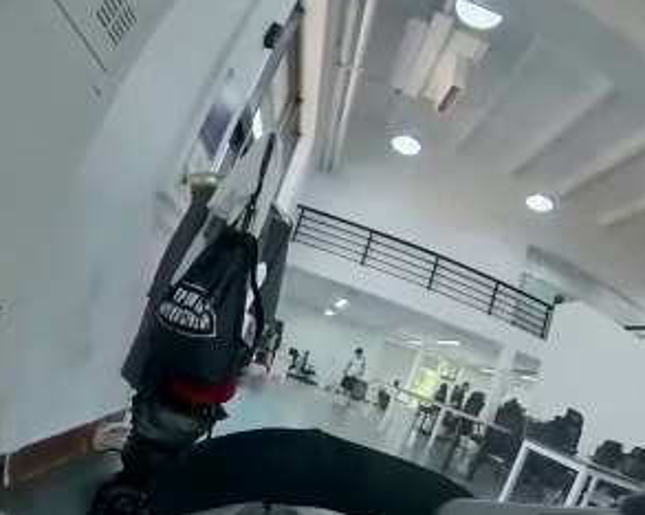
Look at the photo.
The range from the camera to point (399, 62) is 4.91 m.
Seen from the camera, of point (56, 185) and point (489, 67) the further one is point (489, 67).
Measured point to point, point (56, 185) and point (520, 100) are 6.98 m apart.
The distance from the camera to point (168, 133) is 1.43 m.
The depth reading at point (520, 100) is 5.56 m.
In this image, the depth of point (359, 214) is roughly 7.28 m.
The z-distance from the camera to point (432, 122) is 6.73 m.
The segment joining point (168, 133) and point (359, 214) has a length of 6.03 m.
